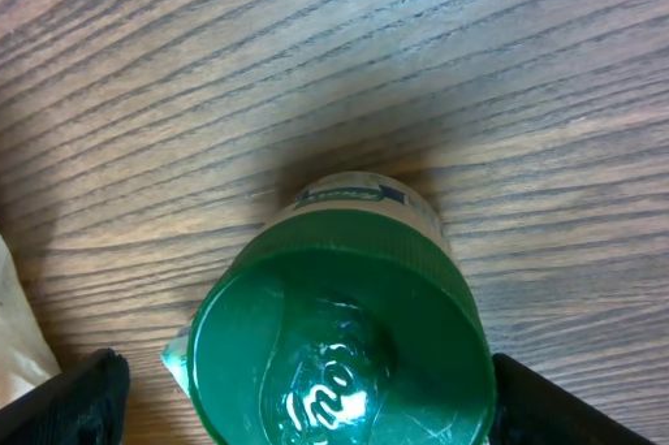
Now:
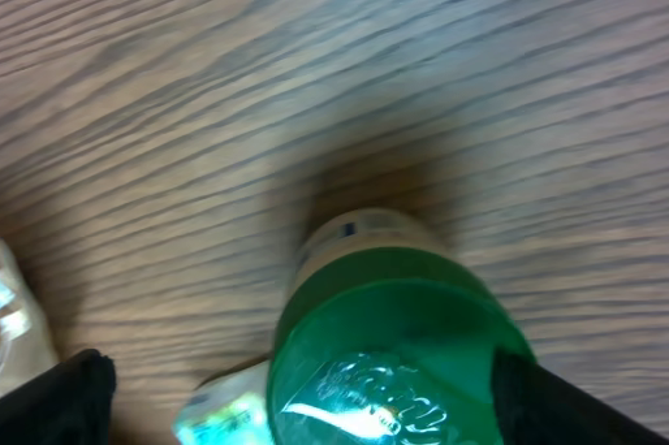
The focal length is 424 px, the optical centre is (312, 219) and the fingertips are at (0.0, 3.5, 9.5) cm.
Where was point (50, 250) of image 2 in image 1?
[15, 165]
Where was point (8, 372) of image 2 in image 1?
out of view
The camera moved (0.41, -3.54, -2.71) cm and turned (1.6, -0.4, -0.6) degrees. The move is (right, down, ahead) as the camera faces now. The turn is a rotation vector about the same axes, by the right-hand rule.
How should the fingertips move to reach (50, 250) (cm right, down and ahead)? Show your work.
In image 1: (15, 165)
Lens distortion: small
Corrected for the turn = (15, 165) rotated by (-1.6, 0.4, 0.6) degrees = (21, 174)
Disparity in y = 174 − 250 = -76 px
Pixels from centre = 174 − 219 = -45 px
Depth = (focal length × move down − pixels from centre × move ahead) ÷ disparity = (424 × (-3.54) − (-45) × (-2.71)) ÷ (-76) = (-1500.96 − 121.95) ÷ (-76) = -1622.91 ÷ (-76) = 21.4 cm
Right of the camera = (x − centre x) × depth ÷ focal length = (50 − 312) × 21.4 ÷ 424 = -13.2 cm
Down from the camera = (y − centre y) × depth ÷ focal length = (250 − 219) × 21.4 ÷ 424 = 1.6 cm
From the fingertips = (right, down, depth) − fingertips = (-13.2, 1.6, 21.4) − (0.0, 3.5, 9.5) = (-13.2, -1.9, 11.9) cm
Is that point where the fingertips would close? no
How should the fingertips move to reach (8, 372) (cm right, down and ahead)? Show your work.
In image 1: out of view, so can't triangulate
Depth by eye ≈ 18.4 cm
Right of the camera ≈ -13.4 cm
Down from the camera ≈ 6.8 cm
From the fingertips = (right, down, depth) − fingertips = (-13.4, 6.8, 18.4) − (0.0, 3.5, 9.5) = (-13.4, 3.3, 8.9) cm
Is that point where the fingertips would close? no
